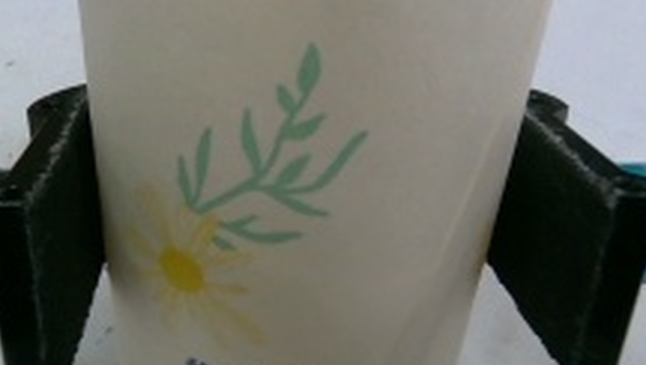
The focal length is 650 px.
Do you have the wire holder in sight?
no
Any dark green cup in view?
no
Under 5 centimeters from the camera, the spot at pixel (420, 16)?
no
